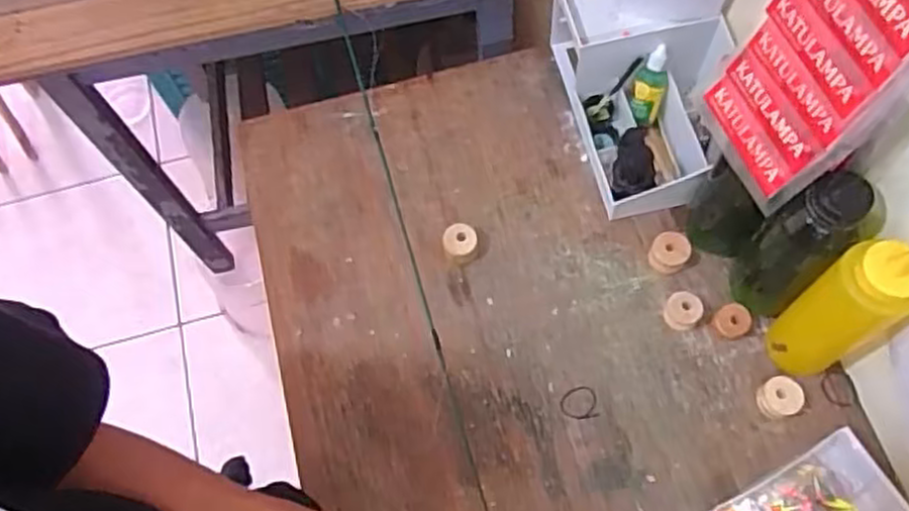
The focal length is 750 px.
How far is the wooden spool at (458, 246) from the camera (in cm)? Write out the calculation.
Edges: (460, 222), (460, 264)
True size ~ 4.1 cm
Apparent size = 264 - 222 = 42 px
Depth = focal length * true size / apparent size = 750 * 4.1 / 42 = 73.2 cm
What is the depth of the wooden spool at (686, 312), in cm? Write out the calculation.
Edges: (662, 310), (704, 310)
True size ~ 3.9 cm
Apparent size = 704 - 662 = 42 px
Depth = focal length * true size / apparent size = 750 * 3.9 / 42 = 69.6 cm
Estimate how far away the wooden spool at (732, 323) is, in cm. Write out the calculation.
Edges: (710, 322), (753, 321)
True size ~ 3.9 cm
Apparent size = sqrt((753 - 710)**2 + (322 - 321)**2) = 43 px
Depth = focal length * true size / apparent size = 750 * 3.9 / 43 = 68.0 cm
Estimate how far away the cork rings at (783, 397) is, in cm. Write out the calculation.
Edges: (755, 397), (805, 397)
True size ~ 4.4 cm
Apparent size = 805 - 755 = 50 px
Depth = focal length * true size / apparent size = 750 * 4.4 / 50 = 66.0 cm
